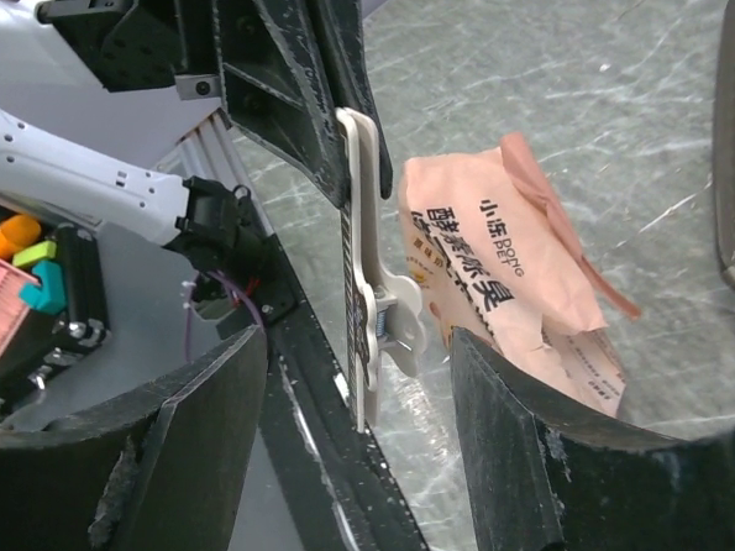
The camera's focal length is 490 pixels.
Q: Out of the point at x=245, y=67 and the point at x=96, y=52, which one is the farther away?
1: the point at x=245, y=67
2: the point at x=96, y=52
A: 2
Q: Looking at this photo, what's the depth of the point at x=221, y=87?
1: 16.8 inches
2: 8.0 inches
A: 2
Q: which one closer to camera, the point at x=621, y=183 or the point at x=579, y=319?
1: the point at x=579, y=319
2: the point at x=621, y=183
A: 1
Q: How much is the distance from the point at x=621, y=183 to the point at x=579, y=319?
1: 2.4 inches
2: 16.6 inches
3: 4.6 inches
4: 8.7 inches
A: 4
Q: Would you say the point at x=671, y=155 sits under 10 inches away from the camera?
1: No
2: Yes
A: 1
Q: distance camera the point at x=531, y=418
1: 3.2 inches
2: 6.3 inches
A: 1
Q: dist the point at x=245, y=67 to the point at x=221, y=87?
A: 0.7 inches.
